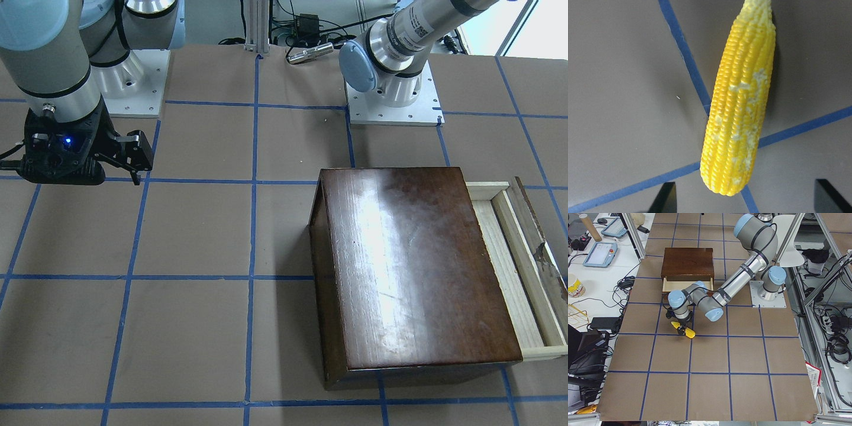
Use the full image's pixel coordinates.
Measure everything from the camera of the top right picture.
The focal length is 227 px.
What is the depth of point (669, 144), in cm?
24.6
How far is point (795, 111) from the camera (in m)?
0.235
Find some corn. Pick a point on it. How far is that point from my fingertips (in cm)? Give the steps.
Where the fingertips would meet: at (743, 185), depth ≈ 16.0 cm
Corn: at (739, 103), depth ≈ 18.6 cm
Ahead = object depth − fingertip depth = 18.6 − 16.0 = 2.6 cm
Right of the fingertips ≈ -0.1 cm
Down from the fingertips ≈ -5.8 cm
Distance = √(ahead² + right² + down²) = √(2.6² + (-0.1)² + (-5.8)²) = 6.4 cm
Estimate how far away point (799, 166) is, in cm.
25.0
